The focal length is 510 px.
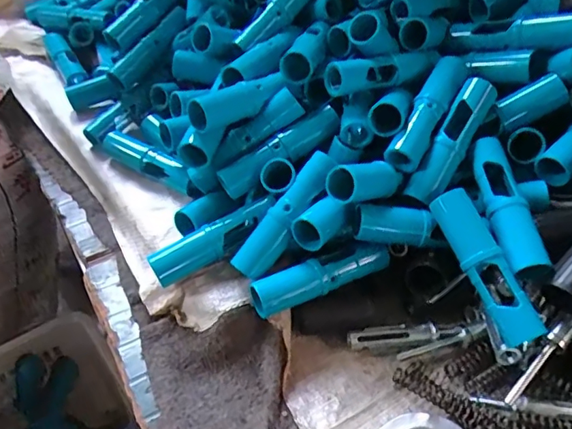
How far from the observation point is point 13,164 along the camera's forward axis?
2.227ft

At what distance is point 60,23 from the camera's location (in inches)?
29.09

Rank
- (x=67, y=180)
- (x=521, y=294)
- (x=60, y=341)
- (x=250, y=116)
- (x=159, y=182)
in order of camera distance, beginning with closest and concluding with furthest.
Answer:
(x=521, y=294)
(x=250, y=116)
(x=159, y=182)
(x=67, y=180)
(x=60, y=341)

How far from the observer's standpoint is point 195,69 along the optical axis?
0.551 m

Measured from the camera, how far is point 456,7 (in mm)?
526

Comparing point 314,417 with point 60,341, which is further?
point 60,341

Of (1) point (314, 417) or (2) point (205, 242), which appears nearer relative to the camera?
(1) point (314, 417)

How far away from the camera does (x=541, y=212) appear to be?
42.1 cm

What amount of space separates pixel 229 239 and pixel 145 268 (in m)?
0.093

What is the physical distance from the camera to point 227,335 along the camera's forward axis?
16.42 inches

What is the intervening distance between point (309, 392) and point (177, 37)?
407 mm

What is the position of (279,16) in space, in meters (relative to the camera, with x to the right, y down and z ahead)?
(-0.007, -0.203, 0.526)

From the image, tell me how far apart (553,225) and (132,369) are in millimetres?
362

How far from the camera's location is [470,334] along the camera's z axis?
0.420m

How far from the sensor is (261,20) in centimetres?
51.8

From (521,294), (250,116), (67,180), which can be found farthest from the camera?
(67,180)

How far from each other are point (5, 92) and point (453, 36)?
53.4cm

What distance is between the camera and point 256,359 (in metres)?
0.419

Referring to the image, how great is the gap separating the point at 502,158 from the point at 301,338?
22.6cm

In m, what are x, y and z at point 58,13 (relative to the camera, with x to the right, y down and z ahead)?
(-0.322, -0.284, 0.726)

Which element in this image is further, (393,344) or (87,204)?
(87,204)

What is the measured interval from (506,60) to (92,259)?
434mm

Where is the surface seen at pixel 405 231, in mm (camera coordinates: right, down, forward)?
(96, 13, 411)
